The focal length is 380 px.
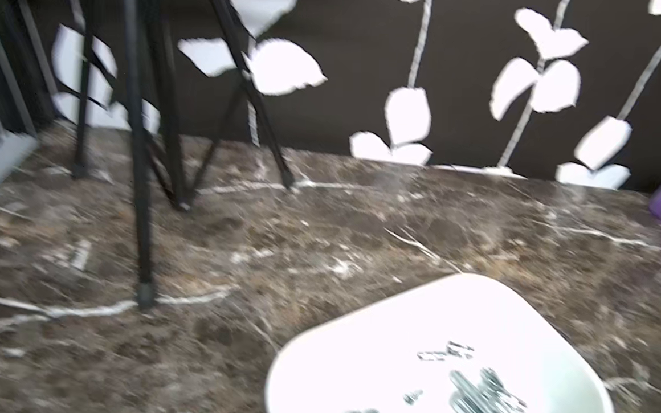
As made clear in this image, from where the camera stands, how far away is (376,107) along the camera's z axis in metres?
0.61

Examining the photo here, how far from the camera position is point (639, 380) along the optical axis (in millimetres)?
352

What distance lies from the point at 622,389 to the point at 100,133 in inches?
28.25

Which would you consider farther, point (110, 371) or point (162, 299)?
point (162, 299)

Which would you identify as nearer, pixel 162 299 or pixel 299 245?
pixel 162 299

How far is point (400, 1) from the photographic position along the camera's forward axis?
0.53 metres

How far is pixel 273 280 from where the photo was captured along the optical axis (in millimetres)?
410

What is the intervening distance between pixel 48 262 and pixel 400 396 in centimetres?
35.7

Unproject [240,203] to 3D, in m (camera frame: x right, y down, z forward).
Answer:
(-0.112, -0.002, 0.508)

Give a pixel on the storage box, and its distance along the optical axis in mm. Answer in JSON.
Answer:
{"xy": [425, 293], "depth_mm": 331}

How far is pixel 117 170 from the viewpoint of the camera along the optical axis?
20.83 inches

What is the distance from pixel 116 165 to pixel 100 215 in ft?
0.32

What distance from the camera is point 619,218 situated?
1.949 feet

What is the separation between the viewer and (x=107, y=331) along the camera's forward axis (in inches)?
13.61

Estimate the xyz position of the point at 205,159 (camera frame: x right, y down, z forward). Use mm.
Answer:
(-135, -47, 451)

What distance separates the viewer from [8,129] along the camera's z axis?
560 mm

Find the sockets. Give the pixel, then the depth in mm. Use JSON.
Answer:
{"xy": [482, 404], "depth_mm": 309}

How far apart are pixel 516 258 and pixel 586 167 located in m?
0.31

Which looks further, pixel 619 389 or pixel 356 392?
pixel 619 389
